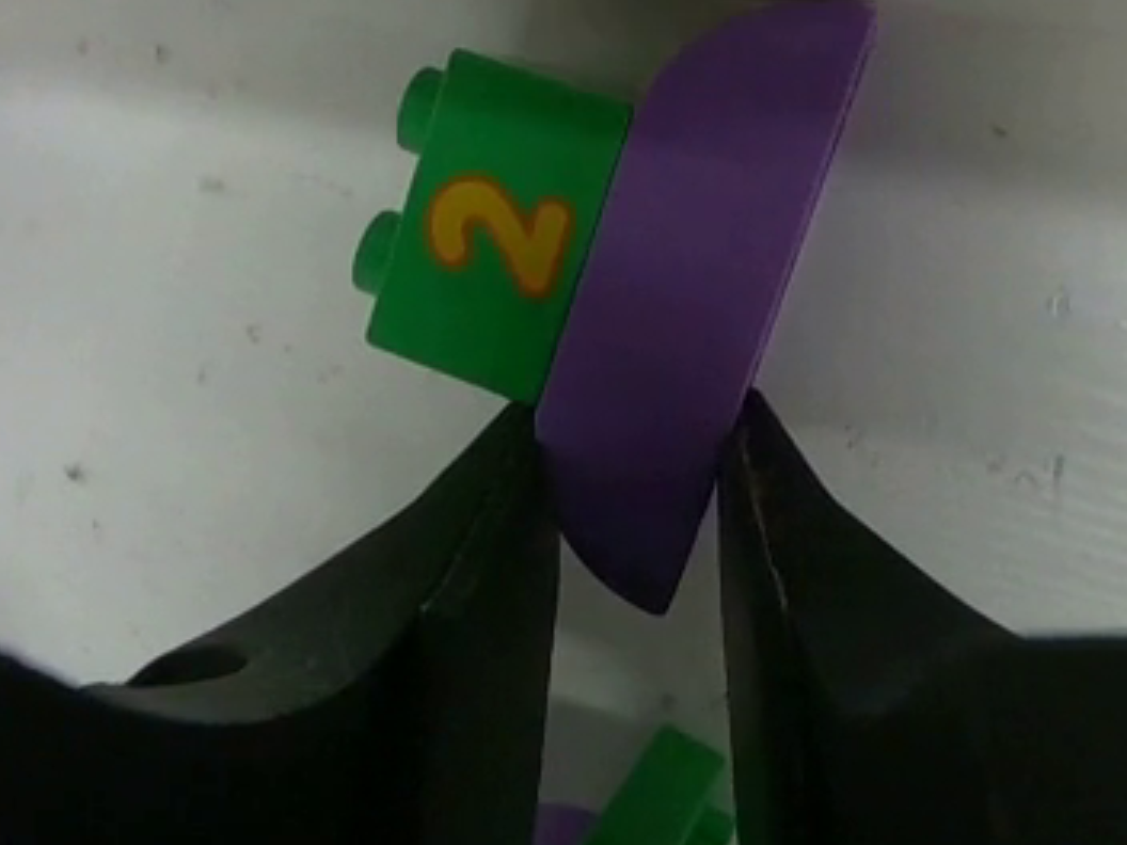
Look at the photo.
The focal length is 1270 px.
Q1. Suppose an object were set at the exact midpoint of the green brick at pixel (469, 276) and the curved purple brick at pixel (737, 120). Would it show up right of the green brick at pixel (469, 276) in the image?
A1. yes

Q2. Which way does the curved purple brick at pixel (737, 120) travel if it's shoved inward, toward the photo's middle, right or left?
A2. left

